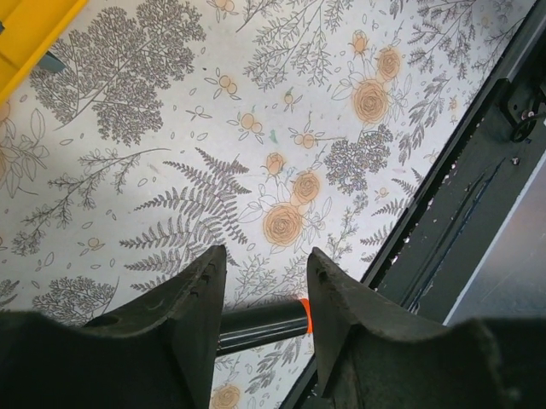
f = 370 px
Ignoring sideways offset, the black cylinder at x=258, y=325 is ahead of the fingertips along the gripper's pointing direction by 0.04 m.
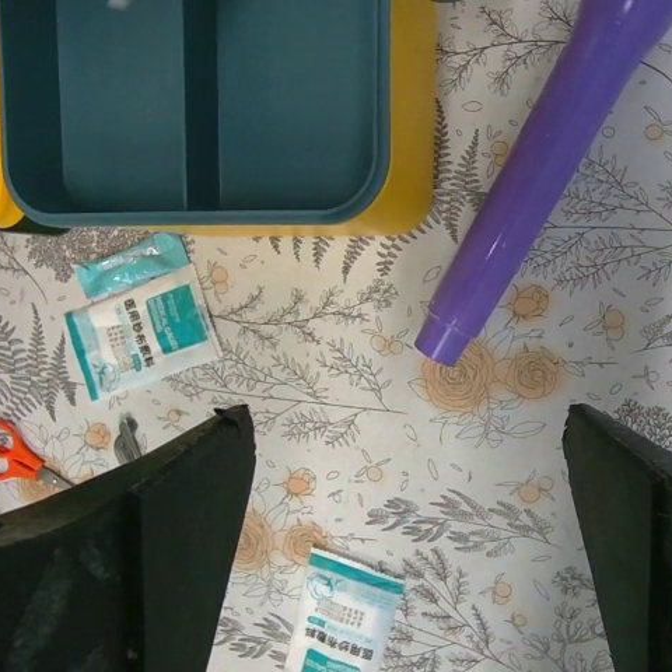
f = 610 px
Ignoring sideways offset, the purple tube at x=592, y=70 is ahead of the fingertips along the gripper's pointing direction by 0.19 m.
